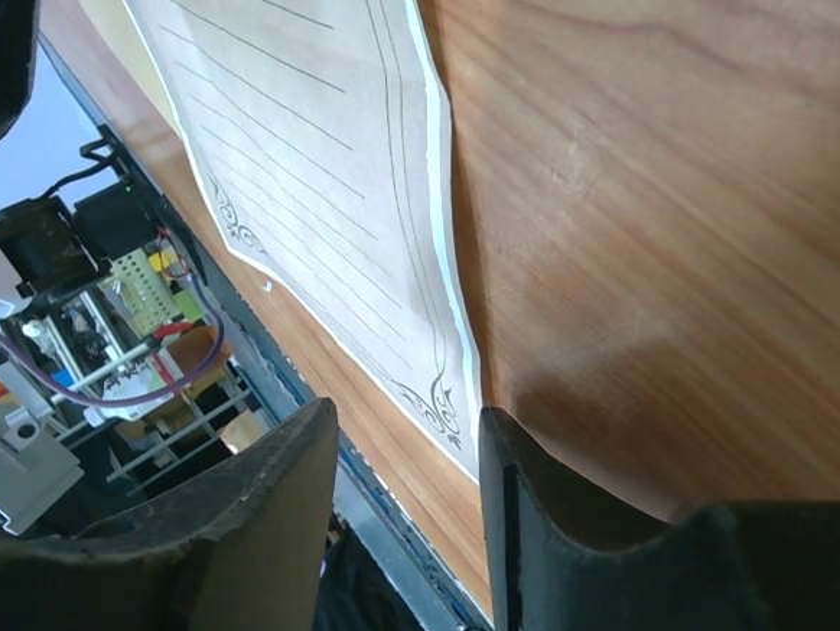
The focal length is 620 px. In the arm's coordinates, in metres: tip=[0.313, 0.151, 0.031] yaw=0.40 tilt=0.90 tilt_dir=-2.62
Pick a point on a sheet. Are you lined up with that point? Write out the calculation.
Sheet: at (302, 83)
Going straight down, the gripper lands at: (467, 373)
Gap right in the image ≈ -0.061 m
Gap up in the image ≈ 0.049 m
Image right, in the arm's axes = (cos(yaw), sin(yaw)) = (cos(0.40), sin(0.40)) = (0.921, 0.389)
Image up, in the arm's axes = (-sin(yaw), cos(yaw)) = (-0.389, 0.921)
Move = gap right × image right + gap up × image up = -0.061 × (0.921, 0.389) + 0.049 × (-0.389, 0.921) = (-0.075, 0.021) m
Goal = tip + move = (0.313, 0.151) + (-0.075, 0.021) = (0.238, 0.172) m
Distance to move = √((-0.075)² + 0.021²) = 0.078 m
Lined up (within 0.02 m)? 0.078 ≥ 0.02, so no
